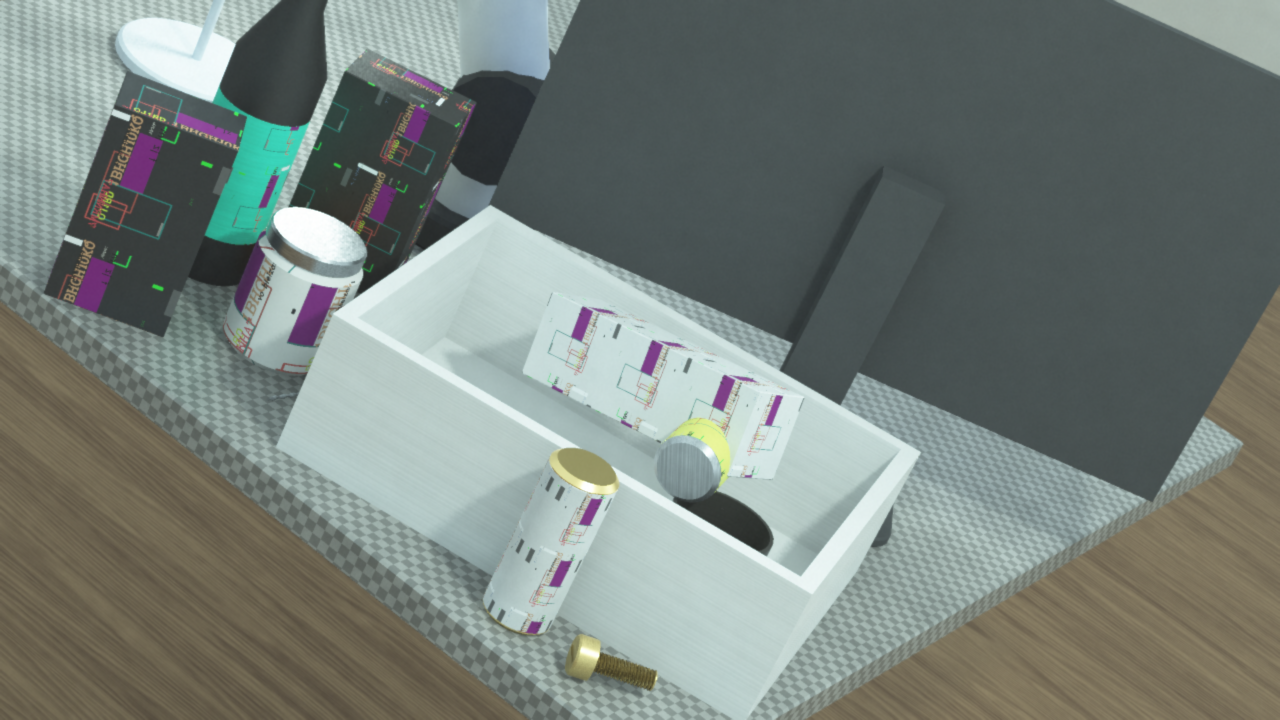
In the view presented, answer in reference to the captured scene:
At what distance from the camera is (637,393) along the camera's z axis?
7.696 feet

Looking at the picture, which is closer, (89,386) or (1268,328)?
(89,386)

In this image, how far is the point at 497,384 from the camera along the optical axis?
251.5 centimetres

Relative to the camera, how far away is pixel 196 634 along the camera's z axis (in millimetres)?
3250

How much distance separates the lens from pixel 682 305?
279.4cm

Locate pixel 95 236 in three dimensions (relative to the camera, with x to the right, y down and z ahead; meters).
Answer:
(-0.407, -0.092, 2.323)

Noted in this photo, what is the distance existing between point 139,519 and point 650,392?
1196mm

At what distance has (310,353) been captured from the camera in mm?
2383

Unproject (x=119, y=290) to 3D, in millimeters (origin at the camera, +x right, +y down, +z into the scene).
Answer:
(-392, -52, 2344)

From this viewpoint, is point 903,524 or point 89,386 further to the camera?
point 89,386

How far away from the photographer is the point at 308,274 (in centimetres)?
234.6

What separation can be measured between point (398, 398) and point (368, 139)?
0.330m

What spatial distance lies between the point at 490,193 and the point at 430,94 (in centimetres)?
17.9

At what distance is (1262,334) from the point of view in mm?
5280

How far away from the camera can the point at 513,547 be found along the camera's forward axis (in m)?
2.194

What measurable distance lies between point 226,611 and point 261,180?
983 mm

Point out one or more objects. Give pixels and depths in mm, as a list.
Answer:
- monitor [932,200]: 2468 mm
- bolt [605,664]: 2190 mm

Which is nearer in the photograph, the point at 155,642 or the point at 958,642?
the point at 155,642
